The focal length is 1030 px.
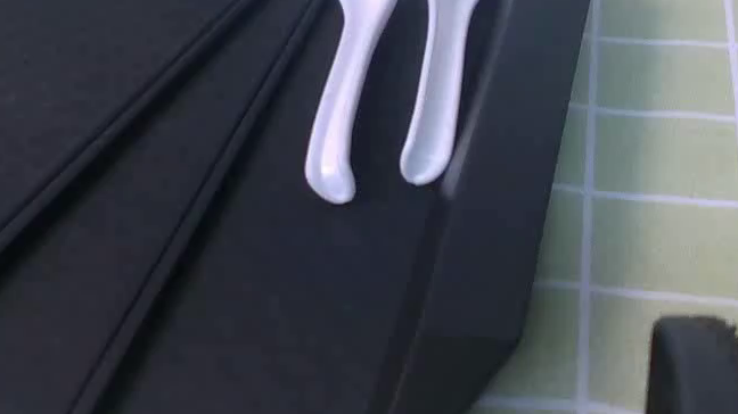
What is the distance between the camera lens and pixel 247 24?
0.384 metres

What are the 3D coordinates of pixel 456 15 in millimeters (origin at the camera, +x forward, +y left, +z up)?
(349, -30, 66)

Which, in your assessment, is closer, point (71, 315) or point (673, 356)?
point (673, 356)

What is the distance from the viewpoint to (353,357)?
0.280 metres

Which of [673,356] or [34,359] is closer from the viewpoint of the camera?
[673,356]

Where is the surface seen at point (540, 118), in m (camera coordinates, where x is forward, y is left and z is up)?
(0.312, -0.052, 0.027)

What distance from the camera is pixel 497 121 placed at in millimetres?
313

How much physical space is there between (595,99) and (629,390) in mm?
116

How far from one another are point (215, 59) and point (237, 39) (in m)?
0.013

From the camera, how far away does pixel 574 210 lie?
31.7 centimetres

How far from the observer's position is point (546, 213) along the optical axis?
1.039 ft

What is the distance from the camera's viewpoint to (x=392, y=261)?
0.300 meters

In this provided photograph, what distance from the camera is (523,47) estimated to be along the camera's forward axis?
0.334 m

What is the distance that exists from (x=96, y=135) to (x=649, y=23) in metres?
0.202

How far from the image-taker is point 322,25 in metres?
0.381

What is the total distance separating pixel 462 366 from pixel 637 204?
0.093 m

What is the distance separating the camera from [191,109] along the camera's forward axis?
1.153 feet

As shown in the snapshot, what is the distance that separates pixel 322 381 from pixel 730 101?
170mm

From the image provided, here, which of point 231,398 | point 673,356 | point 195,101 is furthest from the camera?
point 195,101

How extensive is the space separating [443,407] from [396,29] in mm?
169

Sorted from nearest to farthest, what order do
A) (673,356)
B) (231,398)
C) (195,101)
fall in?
(673,356) → (231,398) → (195,101)

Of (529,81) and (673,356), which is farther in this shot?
(529,81)

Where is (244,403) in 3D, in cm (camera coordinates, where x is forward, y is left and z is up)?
(27.4, 3.3, -5.1)
